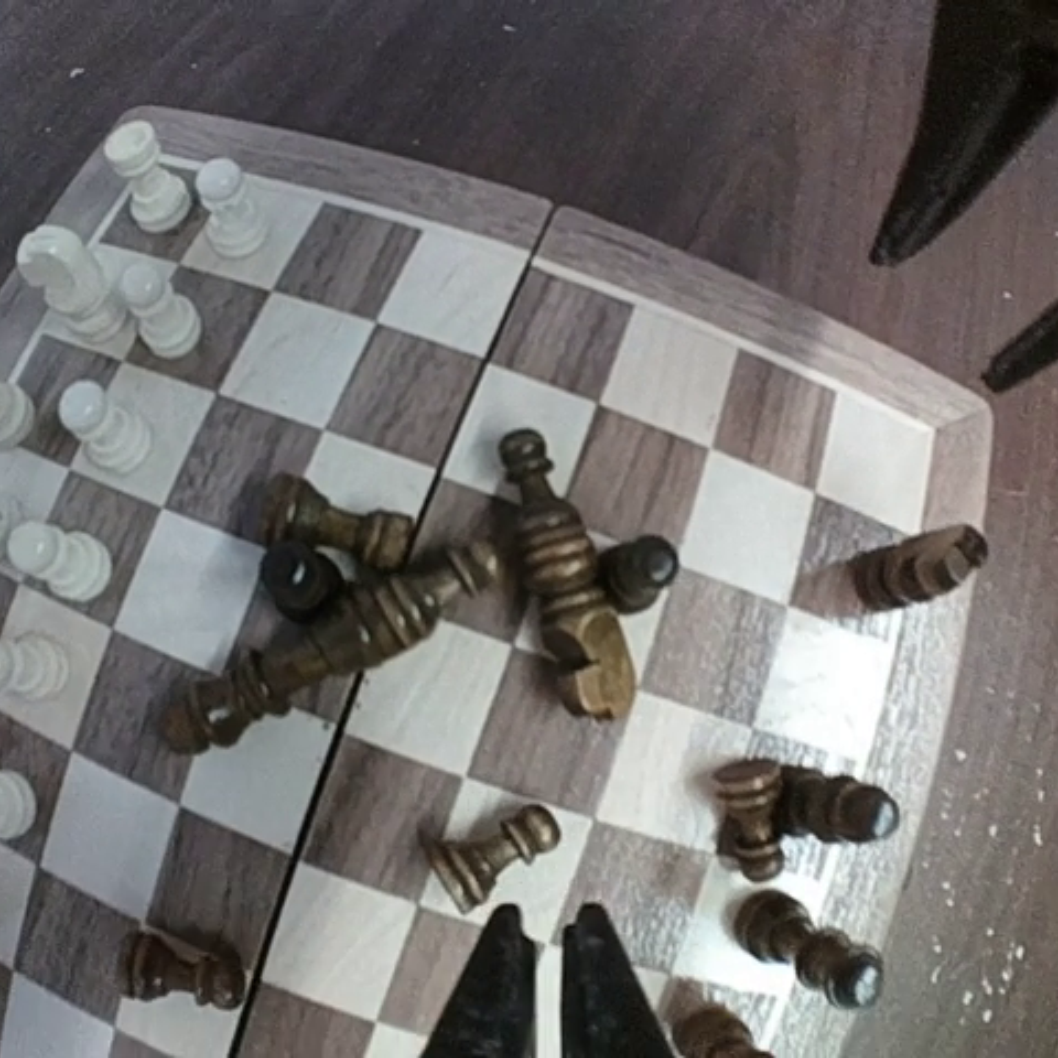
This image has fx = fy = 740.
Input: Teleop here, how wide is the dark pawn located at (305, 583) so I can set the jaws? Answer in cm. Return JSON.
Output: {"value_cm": 1.3}
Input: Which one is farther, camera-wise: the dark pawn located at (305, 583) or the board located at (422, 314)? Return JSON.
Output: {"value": "board"}
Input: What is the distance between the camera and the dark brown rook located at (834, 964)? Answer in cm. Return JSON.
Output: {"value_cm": 11.5}
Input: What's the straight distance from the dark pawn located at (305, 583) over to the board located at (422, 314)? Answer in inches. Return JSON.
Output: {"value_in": 3.1}
